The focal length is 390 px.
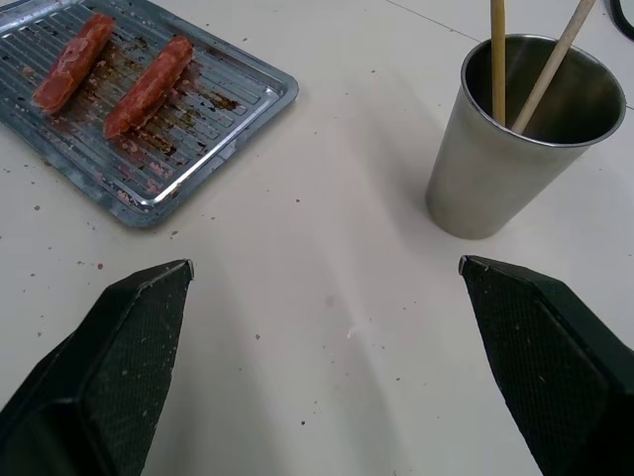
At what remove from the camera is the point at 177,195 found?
22.7 centimetres

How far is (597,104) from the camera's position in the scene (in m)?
0.173

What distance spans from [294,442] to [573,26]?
0.219 meters

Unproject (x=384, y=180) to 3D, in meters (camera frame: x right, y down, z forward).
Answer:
(0.046, -0.036, 0.244)

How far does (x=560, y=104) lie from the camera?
0.610ft

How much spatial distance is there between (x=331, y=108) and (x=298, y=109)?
0.023 m

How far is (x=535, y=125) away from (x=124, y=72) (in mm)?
265

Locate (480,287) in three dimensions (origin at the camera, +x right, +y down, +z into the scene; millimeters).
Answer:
(41, 12, 95)

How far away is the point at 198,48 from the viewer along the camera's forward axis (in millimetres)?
292

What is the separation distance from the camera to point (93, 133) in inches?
9.53

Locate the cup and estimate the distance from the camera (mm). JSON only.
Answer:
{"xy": [494, 169], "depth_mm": 176}

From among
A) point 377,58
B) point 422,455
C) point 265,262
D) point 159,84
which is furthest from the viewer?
point 377,58

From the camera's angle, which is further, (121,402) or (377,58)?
(377,58)

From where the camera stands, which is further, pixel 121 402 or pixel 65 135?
pixel 65 135

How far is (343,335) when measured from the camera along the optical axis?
0.195 m

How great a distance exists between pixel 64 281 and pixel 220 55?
0.189 metres

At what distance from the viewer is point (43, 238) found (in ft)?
0.737

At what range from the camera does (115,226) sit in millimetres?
229
